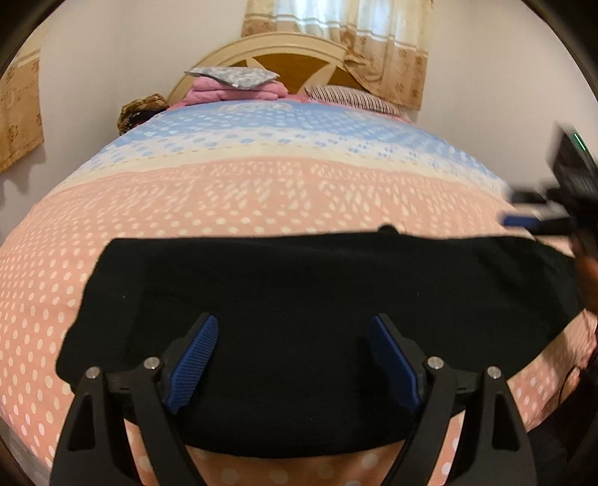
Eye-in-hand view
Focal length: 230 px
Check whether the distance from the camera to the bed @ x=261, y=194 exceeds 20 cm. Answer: Yes
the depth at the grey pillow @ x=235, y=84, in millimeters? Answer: The grey pillow @ x=235, y=84 sits about 917 mm away.
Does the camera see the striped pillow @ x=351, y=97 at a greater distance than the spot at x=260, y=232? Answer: Yes
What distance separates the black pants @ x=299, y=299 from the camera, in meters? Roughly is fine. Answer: That's 0.14 m.
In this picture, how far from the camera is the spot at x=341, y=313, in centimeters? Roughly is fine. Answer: Depth: 14 cm.
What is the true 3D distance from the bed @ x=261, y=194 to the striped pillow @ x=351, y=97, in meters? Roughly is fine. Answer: Around 1.44 m, point to point.
